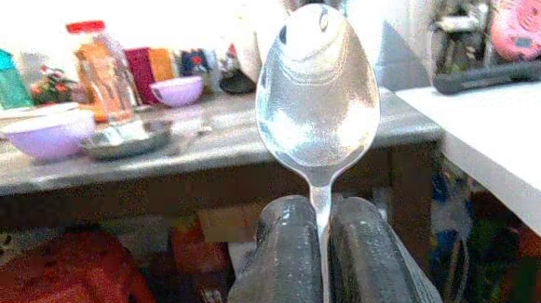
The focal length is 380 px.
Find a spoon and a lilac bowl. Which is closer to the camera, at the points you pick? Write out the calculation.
Spoon: at (317, 91), depth ≈ 11.6 cm
Lilac bowl: at (181, 91), depth ≈ 97.4 cm
Compare the depths: 11.6 < 97.4
Answer: spoon
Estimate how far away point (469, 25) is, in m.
0.855
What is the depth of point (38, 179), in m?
0.562
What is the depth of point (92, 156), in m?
0.603
